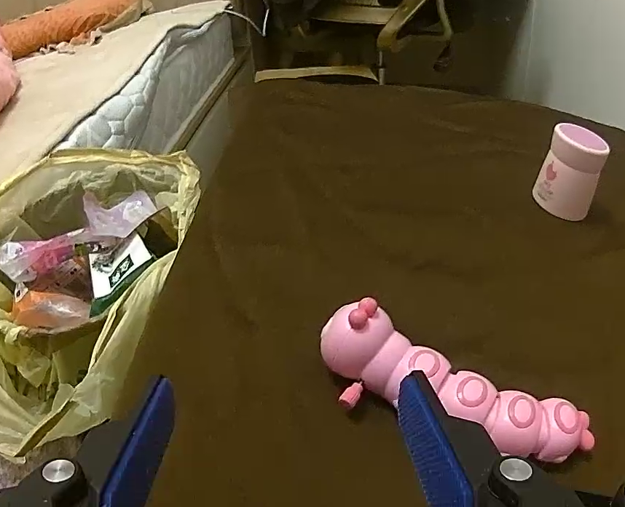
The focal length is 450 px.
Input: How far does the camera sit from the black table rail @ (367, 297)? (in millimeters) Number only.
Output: Black table rail not visible
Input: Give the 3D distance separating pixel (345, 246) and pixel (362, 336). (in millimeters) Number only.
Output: 103
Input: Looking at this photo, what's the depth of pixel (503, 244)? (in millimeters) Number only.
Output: 300
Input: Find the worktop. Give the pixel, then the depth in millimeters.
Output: (432, 232), 306 mm
